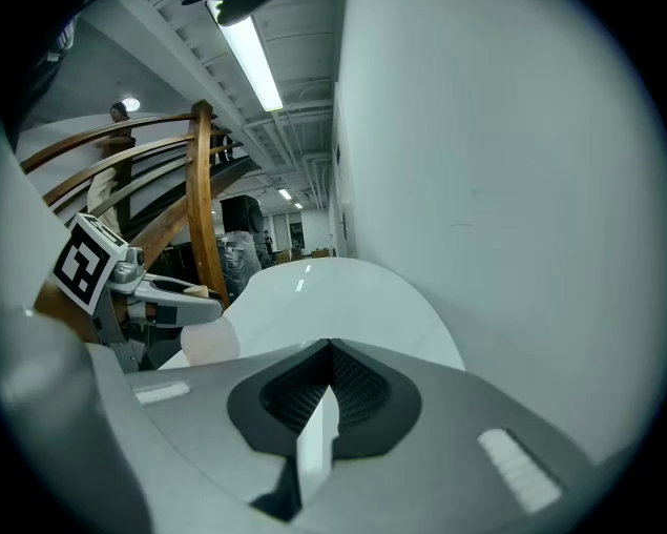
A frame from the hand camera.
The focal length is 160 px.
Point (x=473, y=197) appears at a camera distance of 0.18 m.
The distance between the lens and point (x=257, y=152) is 1.90 m.
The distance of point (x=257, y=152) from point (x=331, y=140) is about 1.07 m.
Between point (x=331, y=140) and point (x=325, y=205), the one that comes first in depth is point (x=331, y=140).
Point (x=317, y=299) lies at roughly 0.42 m from the camera.
